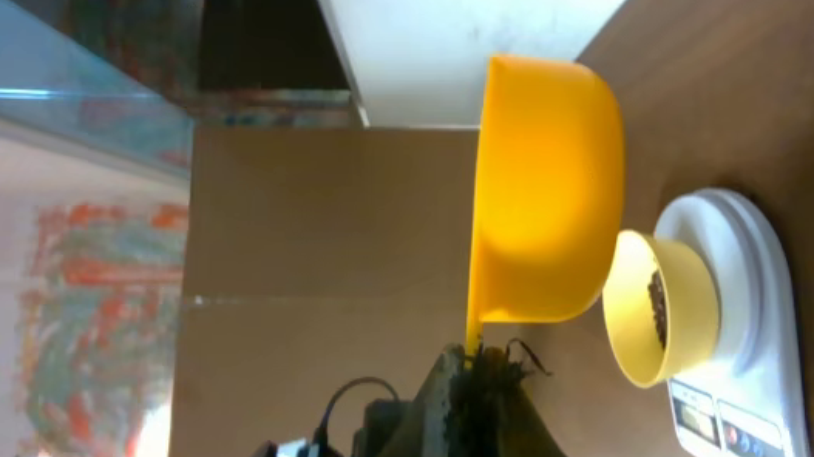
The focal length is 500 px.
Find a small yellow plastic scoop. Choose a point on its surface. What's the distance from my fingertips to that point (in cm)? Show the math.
Where the fingertips would meet: pixel (478, 370), depth ≈ 9.5 cm
Small yellow plastic scoop: pixel (550, 150), depth ≈ 9.6 cm
Forward = object depth - fingertip depth = 9.6 - 9.5 = 0.1 cm
Right of the fingertips ≈ 1.4 cm
Down from the fingertips ≈ -4.2 cm
Straight-line distance = sqrt(forward^2 + right^2 + down^2) = sqrt(0.1^2 + 1.4^2 + (-4.2)^2) = 4.4 cm
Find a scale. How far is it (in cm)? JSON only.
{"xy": [735, 397], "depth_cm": 36.1}
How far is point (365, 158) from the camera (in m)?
1.147
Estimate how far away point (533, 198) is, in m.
0.094
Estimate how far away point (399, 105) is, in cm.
102.0
